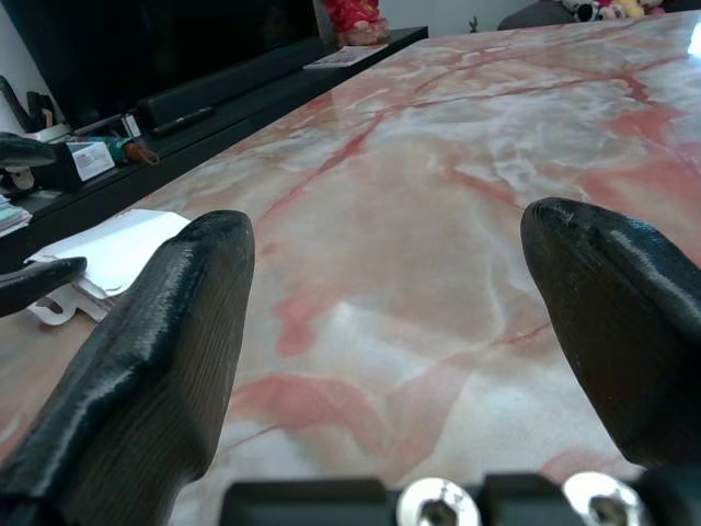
Where along the depth axis is pixel <53, 198>, counting from the camera? Tell me briefly.
Answer:
Roughly 0.914 meters from the viewpoint.
Which one is closer to the lens, pixel <355, 239> or pixel <172, 472>, in this image? Tell me briefly.
Answer:
Pixel <172, 472>, it seems.
What's the z-distance of pixel <388, 397> from the camera? Tell me briefly.
Answer:
Looks like 0.171 meters.
how far away is pixel <65, 293> from the camera in this shot
Tell me briefly.
Answer:
Around 0.255 meters.
Tell me how far it is between pixel <355, 239> and pixel <172, 472>. Tell me briefly.
Answer:
roughly 0.212 meters
Tell me if pixel <609, 183> is beyond 0.6 meters from the camera. (Y/N)
Answer:
N.
What depth does the camera see pixel <411, 457> at? Tell me briefly.
Answer:
0.149 meters.
